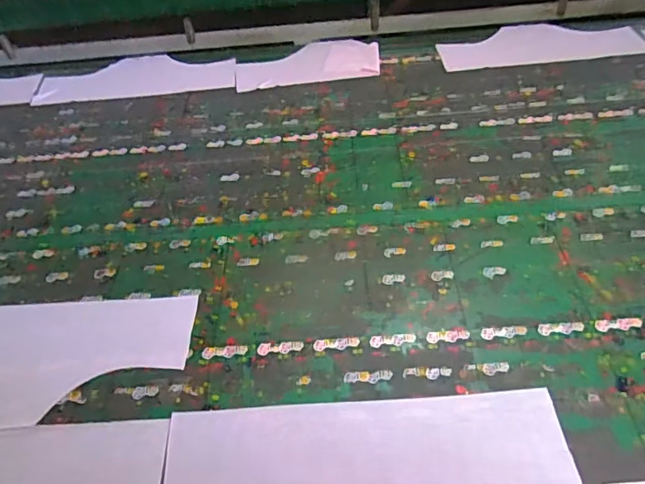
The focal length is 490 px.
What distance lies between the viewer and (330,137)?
3.170 ft

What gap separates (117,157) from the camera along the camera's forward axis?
38.65 inches

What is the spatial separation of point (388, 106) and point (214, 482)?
0.761 meters

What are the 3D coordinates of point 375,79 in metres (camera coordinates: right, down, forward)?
(0.117, -0.362, 1.099)

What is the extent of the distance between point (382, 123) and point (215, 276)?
462 mm

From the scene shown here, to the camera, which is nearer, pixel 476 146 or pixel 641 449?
pixel 641 449

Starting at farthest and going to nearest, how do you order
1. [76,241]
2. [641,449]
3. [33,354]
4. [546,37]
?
[546,37], [76,241], [33,354], [641,449]

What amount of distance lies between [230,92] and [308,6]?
800mm

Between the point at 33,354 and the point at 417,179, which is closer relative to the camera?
the point at 33,354

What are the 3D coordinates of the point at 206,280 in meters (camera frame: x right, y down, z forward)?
(-0.178, 0.059, 0.760)

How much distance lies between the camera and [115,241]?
2.710ft

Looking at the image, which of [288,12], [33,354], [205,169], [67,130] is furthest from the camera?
[288,12]

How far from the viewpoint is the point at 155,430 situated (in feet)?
1.976

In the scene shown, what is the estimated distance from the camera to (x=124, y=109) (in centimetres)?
108.1

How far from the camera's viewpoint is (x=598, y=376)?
618 mm

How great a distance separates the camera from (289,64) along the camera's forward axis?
116.0cm

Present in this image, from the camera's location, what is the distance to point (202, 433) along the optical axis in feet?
1.968

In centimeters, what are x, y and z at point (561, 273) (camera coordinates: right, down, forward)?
(35.0, 4.7, 72.5)

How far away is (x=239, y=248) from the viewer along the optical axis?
79.9 cm

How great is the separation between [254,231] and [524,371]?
45.4cm

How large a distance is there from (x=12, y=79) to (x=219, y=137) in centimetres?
65.3

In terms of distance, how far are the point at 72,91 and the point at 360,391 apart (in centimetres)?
100.1

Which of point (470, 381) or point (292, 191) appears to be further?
point (292, 191)
